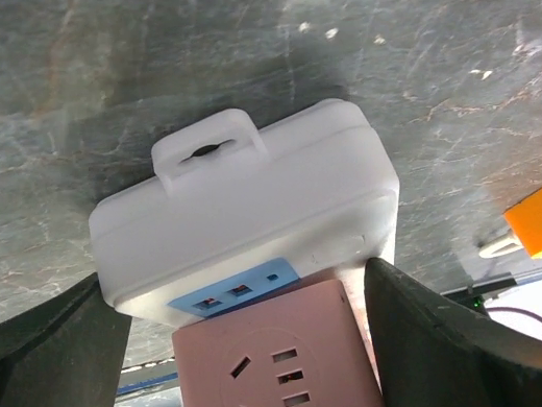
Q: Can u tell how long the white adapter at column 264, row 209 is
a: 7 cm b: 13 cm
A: a
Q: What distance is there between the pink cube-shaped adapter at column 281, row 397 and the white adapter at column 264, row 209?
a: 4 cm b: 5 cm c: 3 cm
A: b
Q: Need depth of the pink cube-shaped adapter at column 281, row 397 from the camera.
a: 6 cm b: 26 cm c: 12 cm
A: c
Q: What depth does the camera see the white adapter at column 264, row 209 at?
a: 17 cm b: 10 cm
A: b
